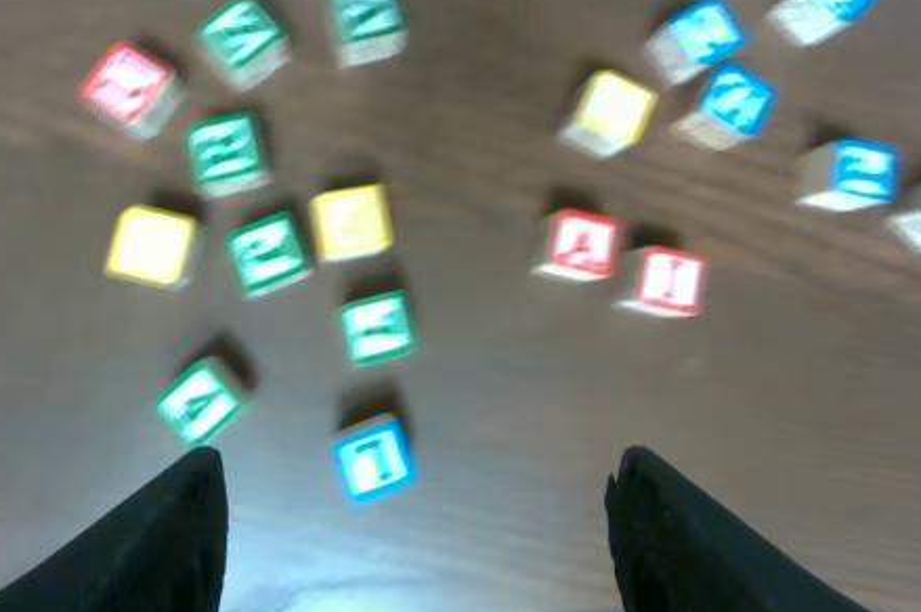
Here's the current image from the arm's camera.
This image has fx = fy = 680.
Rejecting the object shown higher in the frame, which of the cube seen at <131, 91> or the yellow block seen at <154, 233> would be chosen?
The yellow block
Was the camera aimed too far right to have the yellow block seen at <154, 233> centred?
Yes
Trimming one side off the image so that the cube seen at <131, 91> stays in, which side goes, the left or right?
Right
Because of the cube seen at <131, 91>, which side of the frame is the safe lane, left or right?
Right
